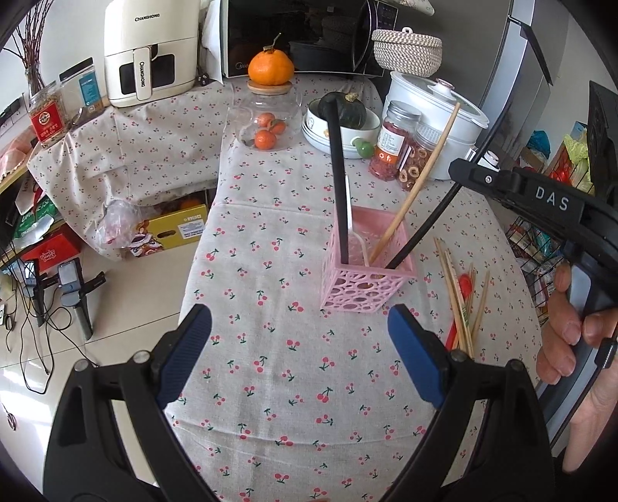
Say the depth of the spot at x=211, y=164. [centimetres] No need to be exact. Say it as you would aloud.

fifty-seven centimetres

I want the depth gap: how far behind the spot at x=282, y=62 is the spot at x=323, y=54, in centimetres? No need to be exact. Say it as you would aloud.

thirteen centimetres

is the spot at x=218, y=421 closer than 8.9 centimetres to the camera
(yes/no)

no

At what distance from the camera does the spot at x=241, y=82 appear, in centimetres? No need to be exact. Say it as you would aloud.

forty-six centimetres

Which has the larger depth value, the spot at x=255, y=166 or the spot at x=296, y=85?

the spot at x=296, y=85

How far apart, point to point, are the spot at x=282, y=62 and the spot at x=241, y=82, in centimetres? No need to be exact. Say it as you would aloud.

nineteen centimetres

